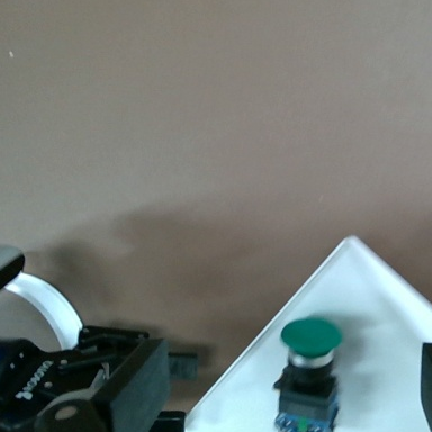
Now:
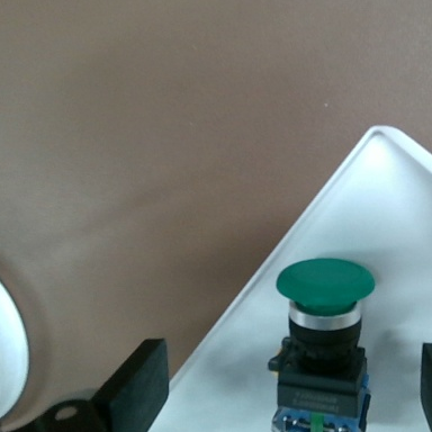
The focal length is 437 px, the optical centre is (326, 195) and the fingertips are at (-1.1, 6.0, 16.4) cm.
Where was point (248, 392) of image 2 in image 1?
[258, 403]
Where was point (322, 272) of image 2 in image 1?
[309, 330]
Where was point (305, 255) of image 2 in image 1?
[299, 317]
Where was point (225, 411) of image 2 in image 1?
[242, 415]
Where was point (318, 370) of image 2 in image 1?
[304, 390]
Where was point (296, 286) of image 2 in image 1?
[292, 338]
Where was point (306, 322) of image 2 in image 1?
[299, 361]
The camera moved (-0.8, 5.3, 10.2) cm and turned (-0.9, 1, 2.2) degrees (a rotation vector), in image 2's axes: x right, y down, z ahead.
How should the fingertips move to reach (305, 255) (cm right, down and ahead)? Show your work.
Match in image 1: (299, 317)
Lens distortion: small
With the camera's turn undone = (299, 317) rotated by (0.9, -1, -2.2) degrees = (296, 311)
Shift in y = 311 - 255 = 56 px
Pixels from centre = 311 - 195 = 116 px
Depth = (focal length · move down - pixels from centre · move ahead) / shift = (437 · 5.3 - 116 · 10.2) / 56 = (2316.1 - 1183.2) / 56 = 1132.9 / 56 = 20.2 cm
Right of the camera = (x - centre x) · depth / focal length = (305 - 326) · 20.2 / 437 = -1.0 cm
Down from the camera = (y - centre y) · depth / focal length = (255 - 195) · 20.2 / 437 = 2.8 cm
Offset = (right, down, depth) - fingertips = (-1.0, 2.8, 20.2) - (-1.1, 6.0, 16.4) = (0.1, -3.2, 3.8) cm
Would the fingertips close on that exact spot? no
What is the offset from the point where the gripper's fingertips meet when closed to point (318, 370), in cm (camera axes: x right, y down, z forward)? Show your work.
Match in image 1: (304, 390)
Lens distortion: small, but the shift is too small to rely on once the turn is undone
Estimated depth ≈ 17.6 cm
Right of the camera = (x - centre x) · depth / focal length = (318 - 326) · 17.6 / 437 = -0.3 cm
Down from the camera = (y - centre y) · depth / focal length = (370 - 195) · 17.6 / 437 = 7.0 cm
Offset = (right, down, depth) - fingertips = (-0.3, 7.0, 17.6) - (-1.1, 6.0, 16.4) = (0.8, 1.0, 1.2) cm
Would the fingertips close on that exact spot? maybe
